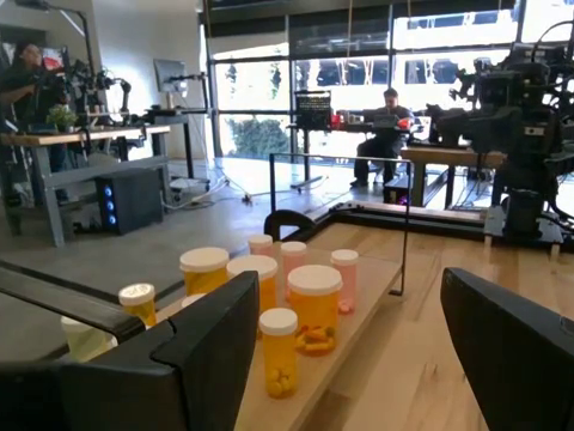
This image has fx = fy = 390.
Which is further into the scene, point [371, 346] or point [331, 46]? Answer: point [331, 46]
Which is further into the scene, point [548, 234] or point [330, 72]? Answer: point [330, 72]
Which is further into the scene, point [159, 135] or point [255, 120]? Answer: point [255, 120]
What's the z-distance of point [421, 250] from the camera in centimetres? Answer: 67
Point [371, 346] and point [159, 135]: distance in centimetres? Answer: 371
